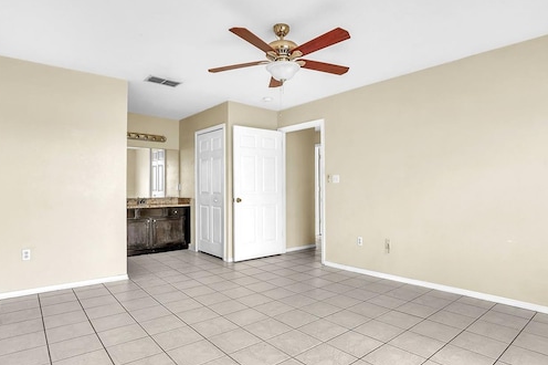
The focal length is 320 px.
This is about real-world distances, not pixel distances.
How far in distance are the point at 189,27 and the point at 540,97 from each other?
317 cm

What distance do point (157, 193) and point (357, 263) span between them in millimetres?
3965

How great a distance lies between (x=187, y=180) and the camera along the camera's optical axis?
20.6ft

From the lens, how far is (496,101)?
10.2 feet

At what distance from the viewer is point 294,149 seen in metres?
5.91

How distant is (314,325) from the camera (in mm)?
2654

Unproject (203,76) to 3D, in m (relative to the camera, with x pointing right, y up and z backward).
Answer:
(-0.85, 1.28, -3.99)

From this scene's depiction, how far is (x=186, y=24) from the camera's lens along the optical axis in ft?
9.02

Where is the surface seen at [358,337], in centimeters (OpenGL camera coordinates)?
(64, -118, -242)

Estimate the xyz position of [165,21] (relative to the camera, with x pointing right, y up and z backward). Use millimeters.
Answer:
(-889, 1316, -2706)

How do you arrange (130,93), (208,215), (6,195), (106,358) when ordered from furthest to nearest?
(208,215)
(130,93)
(6,195)
(106,358)

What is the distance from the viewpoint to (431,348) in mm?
2223

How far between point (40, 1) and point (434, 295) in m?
4.32

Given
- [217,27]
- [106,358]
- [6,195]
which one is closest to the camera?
[106,358]

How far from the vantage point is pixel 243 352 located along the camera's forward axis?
223 centimetres

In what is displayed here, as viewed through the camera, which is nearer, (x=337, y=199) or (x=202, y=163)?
(x=337, y=199)

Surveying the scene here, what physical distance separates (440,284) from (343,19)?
115 inches

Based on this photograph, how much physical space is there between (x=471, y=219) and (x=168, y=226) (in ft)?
15.7

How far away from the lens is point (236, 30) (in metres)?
2.12

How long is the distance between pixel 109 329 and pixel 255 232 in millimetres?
2817

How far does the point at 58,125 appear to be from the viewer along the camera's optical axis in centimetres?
372

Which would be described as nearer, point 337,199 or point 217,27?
point 217,27

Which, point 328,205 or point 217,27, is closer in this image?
point 217,27
